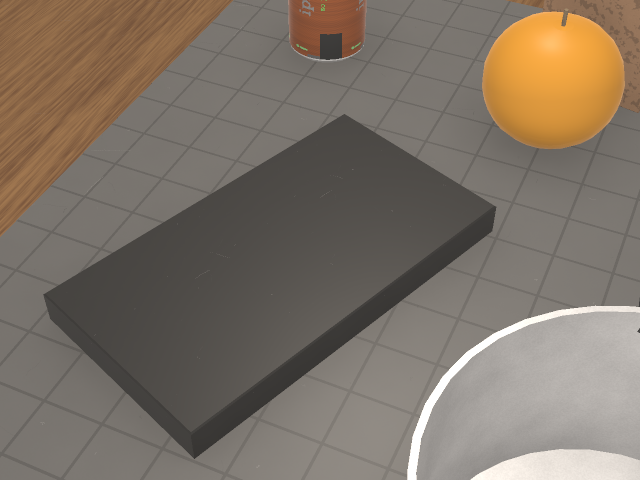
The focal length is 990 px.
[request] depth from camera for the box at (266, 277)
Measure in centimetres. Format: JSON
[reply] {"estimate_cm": 50.3}
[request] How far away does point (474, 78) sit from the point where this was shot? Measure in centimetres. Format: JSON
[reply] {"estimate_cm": 66.4}
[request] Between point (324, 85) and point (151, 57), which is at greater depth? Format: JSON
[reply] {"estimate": "point (151, 57)"}
